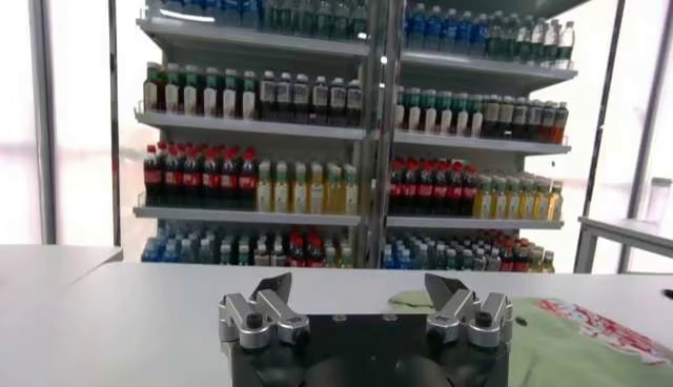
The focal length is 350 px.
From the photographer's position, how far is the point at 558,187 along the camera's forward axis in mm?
1605

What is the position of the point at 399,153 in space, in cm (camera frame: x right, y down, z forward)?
(32.0, -23.6, 178.0)

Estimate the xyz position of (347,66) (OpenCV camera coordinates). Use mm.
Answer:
(51, -622, 1629)

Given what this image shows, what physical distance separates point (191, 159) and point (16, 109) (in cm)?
123.6

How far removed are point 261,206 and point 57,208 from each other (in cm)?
138.0

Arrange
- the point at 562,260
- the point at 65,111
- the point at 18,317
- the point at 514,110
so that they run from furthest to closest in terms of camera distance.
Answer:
the point at 562,260 → the point at 65,111 → the point at 514,110 → the point at 18,317

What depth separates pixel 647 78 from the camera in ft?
7.36

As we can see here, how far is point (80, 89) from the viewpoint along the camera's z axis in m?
1.86

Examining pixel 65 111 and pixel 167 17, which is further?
pixel 65 111

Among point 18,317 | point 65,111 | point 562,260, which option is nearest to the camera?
point 18,317

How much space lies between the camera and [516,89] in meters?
1.85

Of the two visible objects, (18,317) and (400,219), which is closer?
(18,317)

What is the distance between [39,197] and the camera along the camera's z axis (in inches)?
74.01

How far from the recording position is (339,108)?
4.744ft

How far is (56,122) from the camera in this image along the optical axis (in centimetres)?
187.2

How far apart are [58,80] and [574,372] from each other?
2426 millimetres

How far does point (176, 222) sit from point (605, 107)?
197.8 cm

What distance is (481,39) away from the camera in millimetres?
1522

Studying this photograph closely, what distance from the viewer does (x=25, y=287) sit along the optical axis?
478mm

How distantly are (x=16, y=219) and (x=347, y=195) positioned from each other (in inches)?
72.93

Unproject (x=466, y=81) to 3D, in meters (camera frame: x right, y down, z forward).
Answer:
(0.657, -0.595, 1.749)

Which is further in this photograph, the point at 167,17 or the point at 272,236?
the point at 272,236

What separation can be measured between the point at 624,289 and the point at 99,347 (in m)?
0.85
